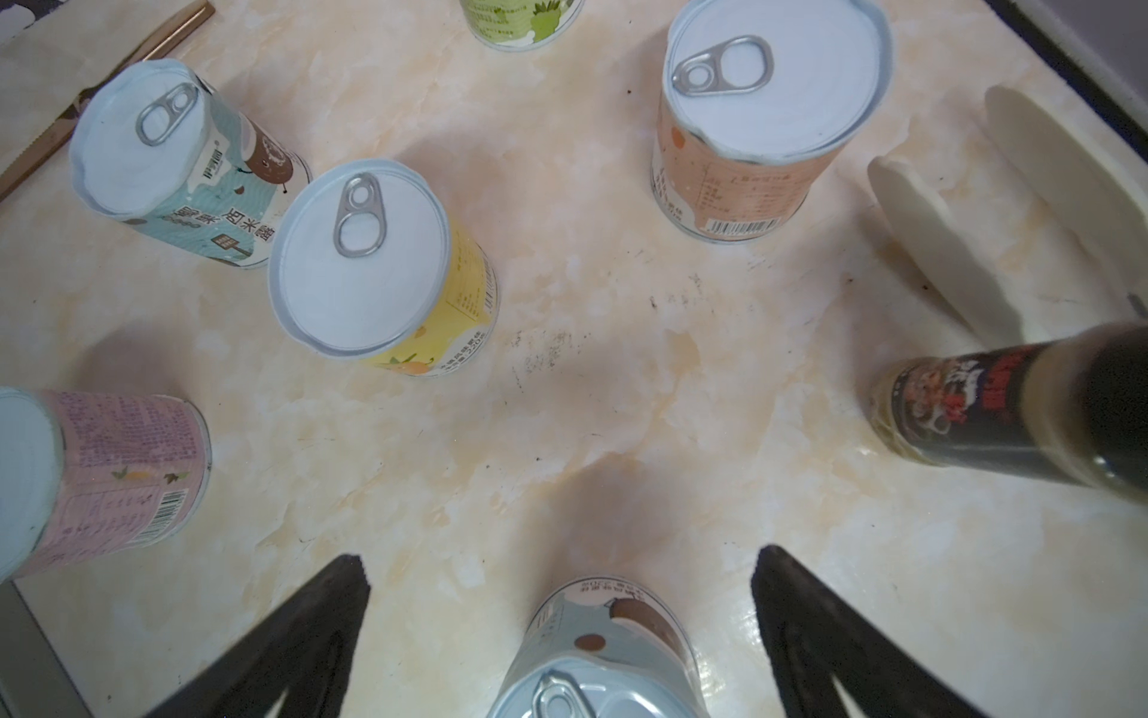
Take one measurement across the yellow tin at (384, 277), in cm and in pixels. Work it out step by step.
Physical size ~ 7.1 cm
Edges: (365, 360), (411, 169)
Size in the image = sqrt((411 - 365)**2 + (360 - 169)**2) = 196 px
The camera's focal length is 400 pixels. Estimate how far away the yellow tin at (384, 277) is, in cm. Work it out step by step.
Distance from the camera = focal length * physical size / size in the image = 400 * 7.1 / 196 = 14.5 cm
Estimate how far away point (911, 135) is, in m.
0.185
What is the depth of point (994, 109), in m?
0.167
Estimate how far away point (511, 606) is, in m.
0.178
